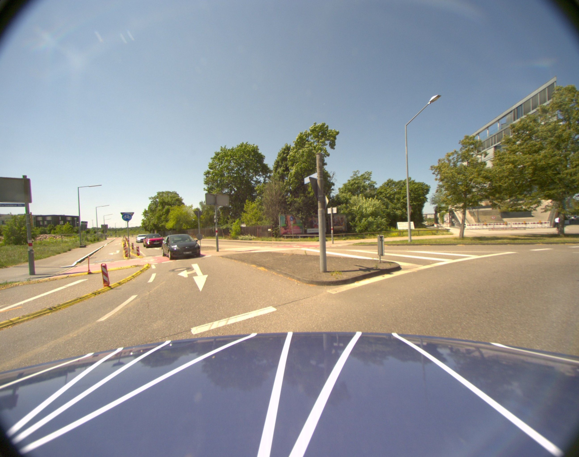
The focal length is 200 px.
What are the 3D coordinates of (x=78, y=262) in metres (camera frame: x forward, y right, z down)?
(13.48, -14.03, 2.09)

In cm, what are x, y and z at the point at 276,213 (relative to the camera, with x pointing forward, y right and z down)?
(2769, -186, -239)

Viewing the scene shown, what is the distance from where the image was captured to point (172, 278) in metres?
7.69

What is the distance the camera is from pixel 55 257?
16.4m

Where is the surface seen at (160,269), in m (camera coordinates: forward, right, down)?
(10.03, -6.43, 1.89)

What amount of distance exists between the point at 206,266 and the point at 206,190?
40011mm

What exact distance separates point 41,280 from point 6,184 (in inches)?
178

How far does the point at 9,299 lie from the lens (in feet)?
20.1

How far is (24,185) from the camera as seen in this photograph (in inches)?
355

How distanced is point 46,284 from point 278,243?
16.6 meters

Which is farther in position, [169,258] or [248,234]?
[248,234]

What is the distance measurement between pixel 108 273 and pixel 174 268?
2.74 metres

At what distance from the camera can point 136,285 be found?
269 inches

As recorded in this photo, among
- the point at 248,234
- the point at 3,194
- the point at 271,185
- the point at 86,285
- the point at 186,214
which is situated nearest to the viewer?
the point at 86,285

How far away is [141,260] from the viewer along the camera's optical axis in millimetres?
12997

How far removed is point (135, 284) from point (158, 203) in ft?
234

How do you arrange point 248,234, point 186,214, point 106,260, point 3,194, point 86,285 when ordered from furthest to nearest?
point 186,214, point 248,234, point 106,260, point 3,194, point 86,285

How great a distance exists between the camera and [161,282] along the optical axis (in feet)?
23.3

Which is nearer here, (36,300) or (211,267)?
(36,300)

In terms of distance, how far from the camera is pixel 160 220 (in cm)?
5601

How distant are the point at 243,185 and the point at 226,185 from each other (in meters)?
4.37

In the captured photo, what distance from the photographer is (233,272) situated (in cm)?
800

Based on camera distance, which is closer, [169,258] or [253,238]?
[169,258]
